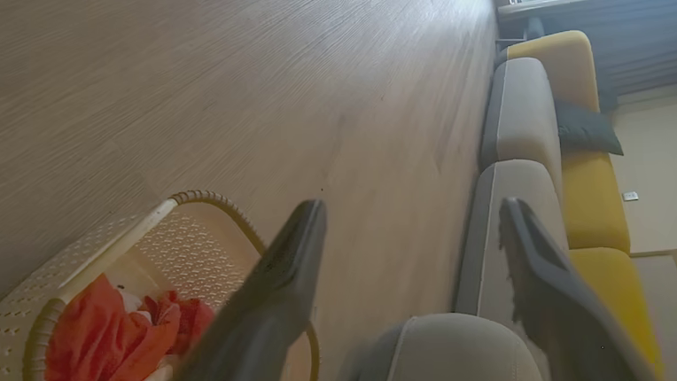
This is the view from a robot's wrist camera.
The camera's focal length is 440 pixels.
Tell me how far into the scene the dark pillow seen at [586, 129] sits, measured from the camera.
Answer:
About 245.7 cm
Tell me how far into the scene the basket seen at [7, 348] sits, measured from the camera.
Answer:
About 34.4 cm
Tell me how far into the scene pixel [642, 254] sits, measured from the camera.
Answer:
About 212.0 cm
